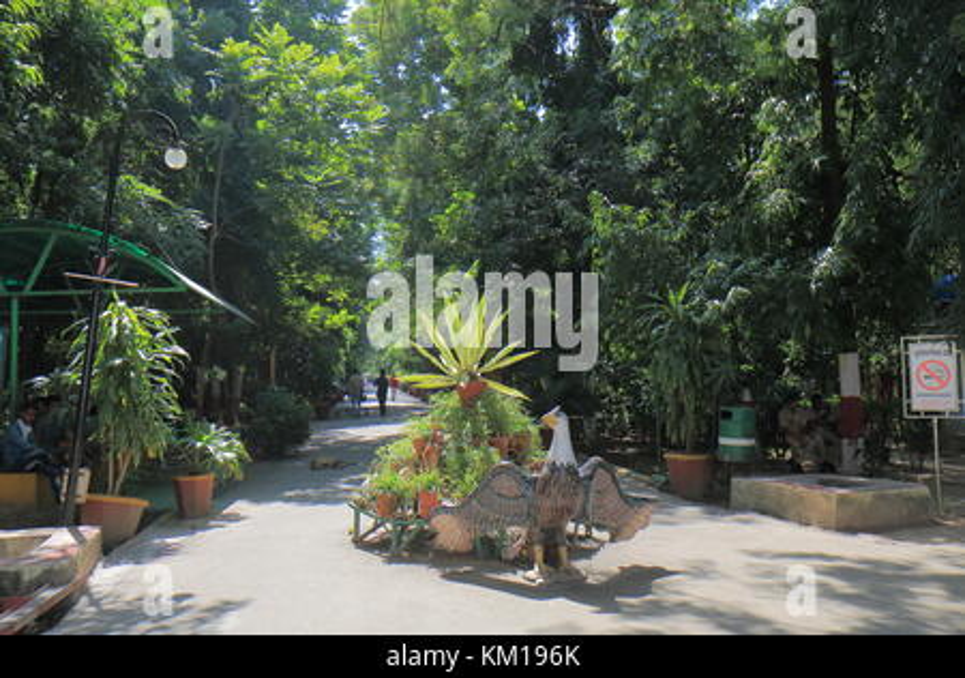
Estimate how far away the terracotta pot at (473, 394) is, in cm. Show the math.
Edges: (458, 397), (487, 385)
Physical span ≈ 31.0 cm
Span in pixels = √((487 − 458)² + (397 − 385)²) = 31 px
Focal length ≈ 760 px
Depth = focal length × physical span ÷ span in pixels = 760 × 31.0 ÷ 31 = 760.0 cm
